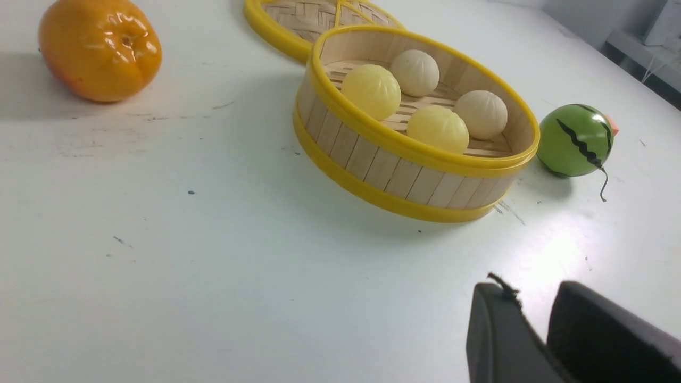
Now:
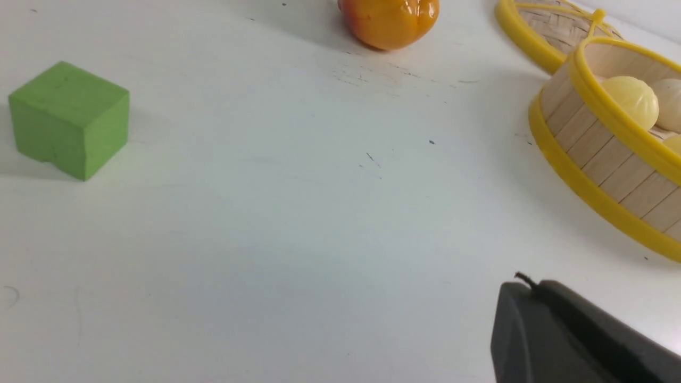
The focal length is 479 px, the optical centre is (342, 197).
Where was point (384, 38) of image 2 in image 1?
[111, 91]
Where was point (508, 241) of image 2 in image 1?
[286, 275]
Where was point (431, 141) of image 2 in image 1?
[190, 192]
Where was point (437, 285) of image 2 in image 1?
[214, 362]
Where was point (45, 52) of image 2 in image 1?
out of view
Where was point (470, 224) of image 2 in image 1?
[244, 274]
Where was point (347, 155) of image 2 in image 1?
[89, 249]
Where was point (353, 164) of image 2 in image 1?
[98, 258]
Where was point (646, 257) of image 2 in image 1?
[418, 232]
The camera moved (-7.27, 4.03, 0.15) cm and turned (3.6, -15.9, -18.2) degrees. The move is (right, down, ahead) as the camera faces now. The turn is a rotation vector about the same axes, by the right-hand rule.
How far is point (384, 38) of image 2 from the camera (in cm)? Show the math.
In image 1: (111, 91)
Lens distortion: small
Corrected for the turn = (111, 91) rotated by (-3.6, 15.9, 18.2) degrees = (294, 88)
Shift in x = 294 − 384 = -90 px
Pixels from centre = 294 − 342 = -48 px
Depth = (focal length × move right − pixels from centre × move ahead) ÷ shift = (479 × (-7.27) − (-48) × 0.15) ÷ (-90) = (-3482.33 − (-7.2)) ÷ (-90) = -3475.13 ÷ (-90) = 38.6 cm
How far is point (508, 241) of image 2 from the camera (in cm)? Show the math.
In image 1: (286, 275)
Lens distortion: small
Corrected for the turn = (286, 275) rotated by (-3.6, 15.9, 18.2) degrees = (391, 305)
Shift in x = 391 − 508 = -117 px
Pixels from centre = 391 − 342 = 49 px
Depth = (focal length × move right − pixels from centre × move ahead) ÷ shift = (479 × (-7.27) − 49 × 0.15) ÷ (-117) = (-3482.33 − 7.35) ÷ (-117) = -3489.68 ÷ (-117) = 29.8 cm
